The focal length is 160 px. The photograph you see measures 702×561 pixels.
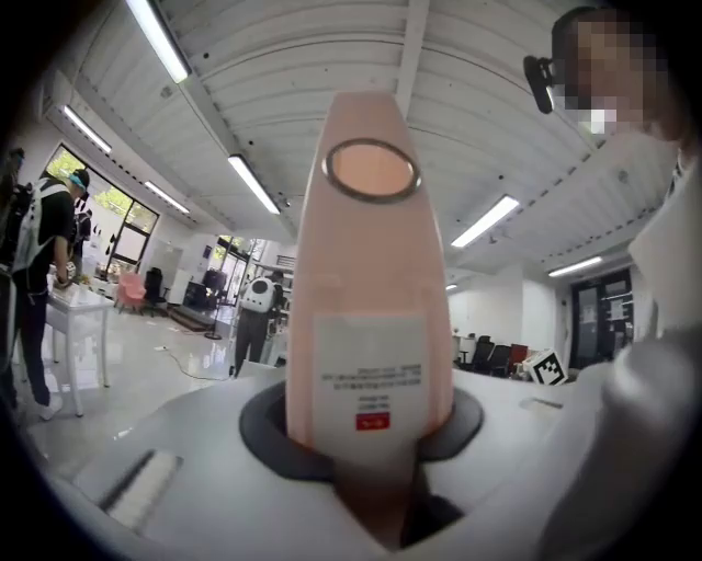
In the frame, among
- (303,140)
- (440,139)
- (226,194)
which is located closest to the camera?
(440,139)

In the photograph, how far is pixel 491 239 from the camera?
6.569 ft

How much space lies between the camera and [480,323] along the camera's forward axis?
379.2 cm

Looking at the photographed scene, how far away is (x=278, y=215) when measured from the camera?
117.67 inches

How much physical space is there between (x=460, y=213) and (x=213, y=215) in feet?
16.36

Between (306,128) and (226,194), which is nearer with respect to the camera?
(306,128)

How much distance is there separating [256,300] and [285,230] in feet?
7.58

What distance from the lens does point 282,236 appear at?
157.35 inches

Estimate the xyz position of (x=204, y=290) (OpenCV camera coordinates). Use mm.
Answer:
(-4788, 375, 4226)

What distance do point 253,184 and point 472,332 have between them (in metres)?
5.86

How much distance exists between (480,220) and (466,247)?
1.63 metres

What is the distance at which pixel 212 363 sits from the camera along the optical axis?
203.8cm

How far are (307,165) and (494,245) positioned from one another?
353.9cm

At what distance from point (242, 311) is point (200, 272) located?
4359 millimetres

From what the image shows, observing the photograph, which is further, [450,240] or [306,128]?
[450,240]

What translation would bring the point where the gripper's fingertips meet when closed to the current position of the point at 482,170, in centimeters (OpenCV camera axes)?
(139.7, -125.7, 124.8)

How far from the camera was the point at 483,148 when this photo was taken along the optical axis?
1120mm

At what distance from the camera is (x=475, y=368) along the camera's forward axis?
2.92 meters

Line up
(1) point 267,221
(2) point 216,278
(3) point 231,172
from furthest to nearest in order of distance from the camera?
(2) point 216,278, (1) point 267,221, (3) point 231,172

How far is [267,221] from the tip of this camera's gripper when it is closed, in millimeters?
4145

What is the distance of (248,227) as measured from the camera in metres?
3.83

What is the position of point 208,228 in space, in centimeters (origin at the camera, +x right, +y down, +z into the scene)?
(-419.0, -146.7, 375.7)

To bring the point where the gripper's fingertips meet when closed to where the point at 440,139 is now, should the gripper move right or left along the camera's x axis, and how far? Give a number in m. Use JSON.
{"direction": "right", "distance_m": 0.817}

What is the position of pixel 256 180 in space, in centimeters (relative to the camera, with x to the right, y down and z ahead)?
(-120.2, -121.4, 167.4)

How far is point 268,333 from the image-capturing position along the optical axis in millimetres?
2004

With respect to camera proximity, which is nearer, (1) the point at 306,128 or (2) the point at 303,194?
(1) the point at 306,128
